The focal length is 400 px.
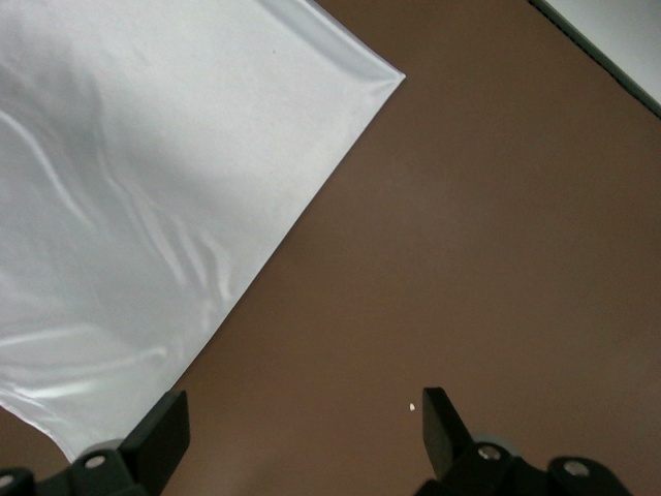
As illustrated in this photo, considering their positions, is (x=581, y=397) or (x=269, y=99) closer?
(x=269, y=99)

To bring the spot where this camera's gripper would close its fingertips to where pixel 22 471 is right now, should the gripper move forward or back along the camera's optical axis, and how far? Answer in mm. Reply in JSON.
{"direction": "back", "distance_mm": 65}

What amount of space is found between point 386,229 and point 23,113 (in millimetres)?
487

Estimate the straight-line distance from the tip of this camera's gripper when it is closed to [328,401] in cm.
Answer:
45.1

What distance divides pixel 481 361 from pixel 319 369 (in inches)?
9.34

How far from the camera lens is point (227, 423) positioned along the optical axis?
1.917 feet

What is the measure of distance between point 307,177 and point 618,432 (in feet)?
2.005

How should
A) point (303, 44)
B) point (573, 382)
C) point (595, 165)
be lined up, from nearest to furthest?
point (303, 44), point (595, 165), point (573, 382)

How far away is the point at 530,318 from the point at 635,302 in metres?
0.157

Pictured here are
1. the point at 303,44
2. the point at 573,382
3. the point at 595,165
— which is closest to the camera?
the point at 303,44

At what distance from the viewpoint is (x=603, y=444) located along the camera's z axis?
24.15 inches

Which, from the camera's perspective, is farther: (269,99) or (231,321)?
(231,321)

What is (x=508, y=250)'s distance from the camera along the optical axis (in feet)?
1.822

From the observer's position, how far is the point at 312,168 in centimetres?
52.7

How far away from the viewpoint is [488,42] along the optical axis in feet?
1.668

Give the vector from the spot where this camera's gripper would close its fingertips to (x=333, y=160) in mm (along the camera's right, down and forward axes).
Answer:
(11, -177, 362)

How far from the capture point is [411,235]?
0.547 meters

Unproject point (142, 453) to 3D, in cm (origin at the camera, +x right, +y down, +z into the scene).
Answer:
(-5.5, 5.9, 11.4)

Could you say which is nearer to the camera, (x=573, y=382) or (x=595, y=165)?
(x=595, y=165)

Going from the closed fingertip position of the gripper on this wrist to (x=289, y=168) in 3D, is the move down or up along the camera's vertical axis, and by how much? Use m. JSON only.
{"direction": "up", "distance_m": 0.166}

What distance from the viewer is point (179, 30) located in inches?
19.31

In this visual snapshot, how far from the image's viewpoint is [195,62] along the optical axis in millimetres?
498

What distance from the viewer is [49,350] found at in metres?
0.553

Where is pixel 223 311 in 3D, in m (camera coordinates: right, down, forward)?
(-0.151, 0.086, 0.552)

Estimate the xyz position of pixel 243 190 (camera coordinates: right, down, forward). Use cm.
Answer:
(-11.8, -7.8, 52.8)

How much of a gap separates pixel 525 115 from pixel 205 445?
65.0cm

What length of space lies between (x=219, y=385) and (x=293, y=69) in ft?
1.459
